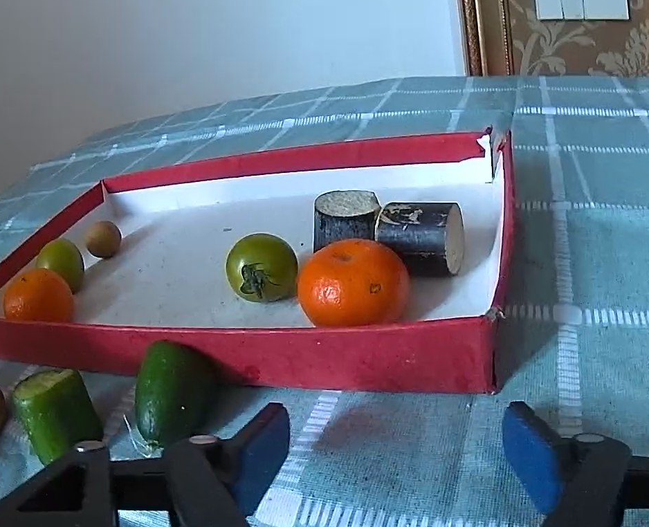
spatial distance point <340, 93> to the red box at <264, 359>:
20.5in
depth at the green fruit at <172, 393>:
7.1in
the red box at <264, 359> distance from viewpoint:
7.5in
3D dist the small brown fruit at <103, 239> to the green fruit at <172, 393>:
7.8in
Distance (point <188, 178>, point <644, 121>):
15.5in
